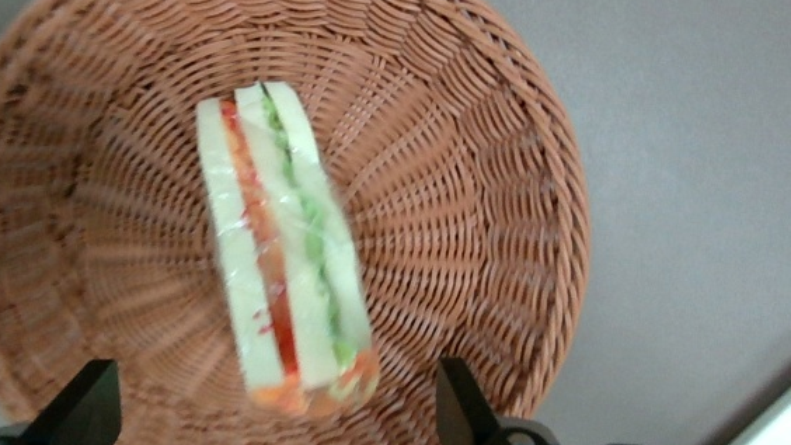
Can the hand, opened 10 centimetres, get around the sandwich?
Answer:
Yes
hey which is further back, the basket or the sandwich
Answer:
The farther one is the basket.
